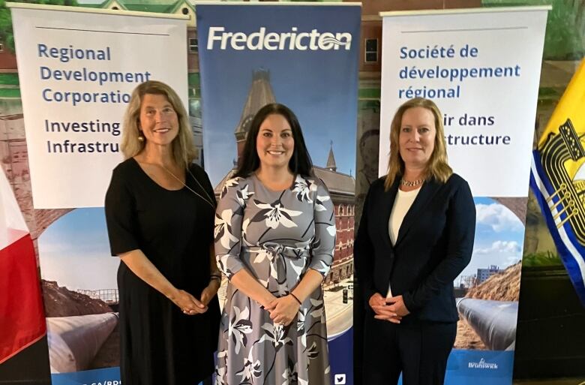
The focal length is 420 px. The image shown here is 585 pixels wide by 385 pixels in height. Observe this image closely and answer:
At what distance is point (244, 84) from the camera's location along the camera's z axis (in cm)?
228

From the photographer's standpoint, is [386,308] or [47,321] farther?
[47,321]

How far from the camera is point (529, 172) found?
240cm

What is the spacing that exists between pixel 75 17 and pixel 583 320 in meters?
3.70

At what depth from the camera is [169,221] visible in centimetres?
183

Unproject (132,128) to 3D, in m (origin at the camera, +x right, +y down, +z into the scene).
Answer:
(-0.76, -0.30, 1.97)

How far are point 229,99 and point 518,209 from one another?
70.6 inches

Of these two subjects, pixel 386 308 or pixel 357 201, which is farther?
pixel 357 201

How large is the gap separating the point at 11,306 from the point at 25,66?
1.41 m

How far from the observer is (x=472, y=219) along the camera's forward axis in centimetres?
186

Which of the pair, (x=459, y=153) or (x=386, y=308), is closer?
(x=386, y=308)

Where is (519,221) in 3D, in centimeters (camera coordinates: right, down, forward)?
(135, 17, 247)

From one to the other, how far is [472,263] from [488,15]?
4.62 ft

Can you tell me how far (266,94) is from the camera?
7.57 feet

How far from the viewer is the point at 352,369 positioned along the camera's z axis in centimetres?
266

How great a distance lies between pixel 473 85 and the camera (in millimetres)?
2322

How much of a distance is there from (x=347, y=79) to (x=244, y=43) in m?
0.59

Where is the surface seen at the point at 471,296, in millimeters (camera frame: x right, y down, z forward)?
(1087, 629, 2525)

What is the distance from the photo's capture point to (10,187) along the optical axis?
8.06ft

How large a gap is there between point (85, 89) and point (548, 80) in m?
2.75

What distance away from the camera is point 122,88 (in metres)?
2.25
